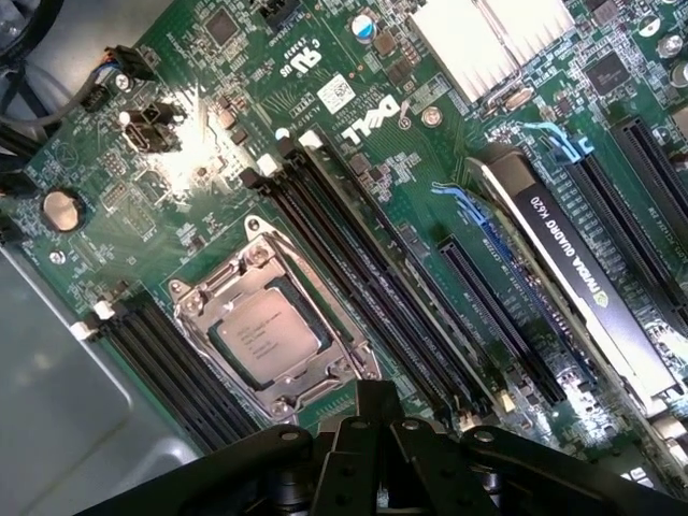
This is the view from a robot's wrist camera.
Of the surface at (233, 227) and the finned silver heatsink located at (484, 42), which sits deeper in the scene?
The surface at (233, 227).
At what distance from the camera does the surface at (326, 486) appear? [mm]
77 millimetres.
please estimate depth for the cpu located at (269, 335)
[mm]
208 millimetres.
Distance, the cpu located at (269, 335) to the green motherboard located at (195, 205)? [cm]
7.3 centimetres.
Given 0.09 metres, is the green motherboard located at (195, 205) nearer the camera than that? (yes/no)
No.
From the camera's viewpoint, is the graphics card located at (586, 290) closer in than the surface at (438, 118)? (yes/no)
Yes.
